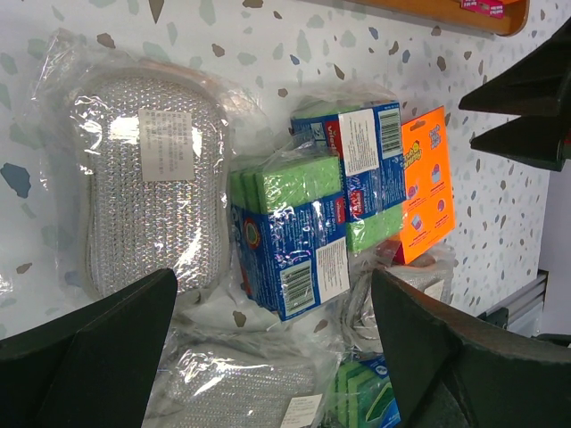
Operator: How far is the point at (x=216, y=127) from me, looking through this camera? A rough figure will do. Don't use digits.
Robot: Two hundred nineteen millimetres.
Operator: camera to the point at (x=287, y=212) distance pls
A rough figure will do. Don't use digits.
Robot: Two hundred fifty-three millimetres.
Operator: depth from camera for the point at (x=103, y=127)
A rough figure will do. Don't use digits.
Robot: One hundred eighty-one millimetres.
